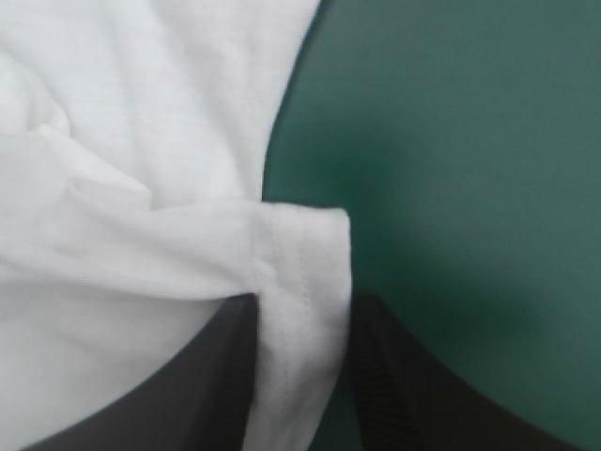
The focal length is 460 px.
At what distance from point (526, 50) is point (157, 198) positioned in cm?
9.7

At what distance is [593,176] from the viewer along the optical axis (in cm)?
11.4

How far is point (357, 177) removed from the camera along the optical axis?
11.9cm

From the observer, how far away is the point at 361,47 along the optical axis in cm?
11.7

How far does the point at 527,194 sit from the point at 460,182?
16 millimetres

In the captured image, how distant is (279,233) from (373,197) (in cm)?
2.6

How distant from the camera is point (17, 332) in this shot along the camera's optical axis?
12.2 centimetres

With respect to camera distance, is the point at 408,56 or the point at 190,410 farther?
the point at 408,56

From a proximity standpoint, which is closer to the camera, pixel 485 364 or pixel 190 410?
pixel 190 410

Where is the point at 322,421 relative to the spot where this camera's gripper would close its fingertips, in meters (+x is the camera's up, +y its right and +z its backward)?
(-0.026, 0.005, -0.003)

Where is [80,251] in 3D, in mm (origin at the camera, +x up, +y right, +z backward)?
(-12, -54, -115)

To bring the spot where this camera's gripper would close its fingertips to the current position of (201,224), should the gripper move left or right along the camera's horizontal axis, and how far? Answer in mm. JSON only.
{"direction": "left", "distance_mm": 25}

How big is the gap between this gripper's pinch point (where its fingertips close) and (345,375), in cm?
1.7

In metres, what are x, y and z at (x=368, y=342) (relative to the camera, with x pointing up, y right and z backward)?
(-0.030, 0.015, -0.099)

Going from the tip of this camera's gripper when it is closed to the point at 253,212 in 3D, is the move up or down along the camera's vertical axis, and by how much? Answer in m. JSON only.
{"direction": "up", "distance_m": 0.030}

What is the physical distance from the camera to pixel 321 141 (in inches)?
4.68

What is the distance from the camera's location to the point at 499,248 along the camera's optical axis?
0.389 feet

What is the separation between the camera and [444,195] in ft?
0.389

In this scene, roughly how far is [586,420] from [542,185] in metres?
0.063

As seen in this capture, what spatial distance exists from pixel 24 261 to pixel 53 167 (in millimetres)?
24

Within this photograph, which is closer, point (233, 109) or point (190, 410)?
point (190, 410)

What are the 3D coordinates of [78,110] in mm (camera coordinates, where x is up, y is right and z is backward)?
(23, -55, -117)

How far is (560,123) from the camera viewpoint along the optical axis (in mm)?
114

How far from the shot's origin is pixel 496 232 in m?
0.118

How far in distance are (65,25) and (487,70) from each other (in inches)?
4.14
